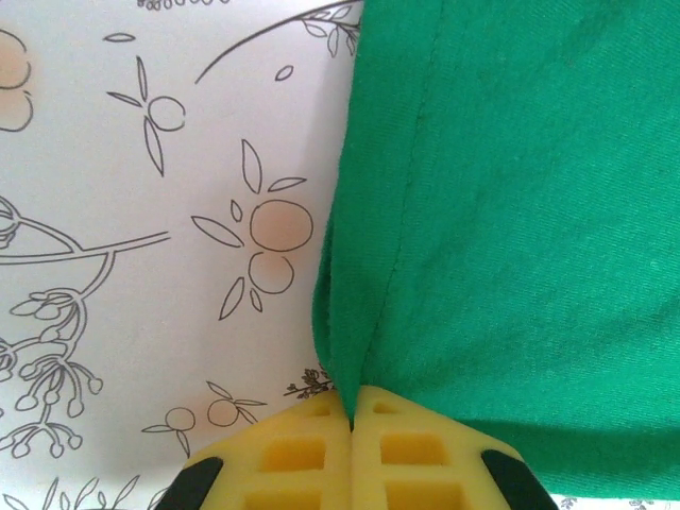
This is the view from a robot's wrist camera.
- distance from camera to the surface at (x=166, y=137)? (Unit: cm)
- 7.9 centimetres.
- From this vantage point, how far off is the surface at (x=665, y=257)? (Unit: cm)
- 9.4 centimetres.
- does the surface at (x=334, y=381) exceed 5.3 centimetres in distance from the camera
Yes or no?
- Yes.
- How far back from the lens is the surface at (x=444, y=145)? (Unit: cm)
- 8.5 centimetres.
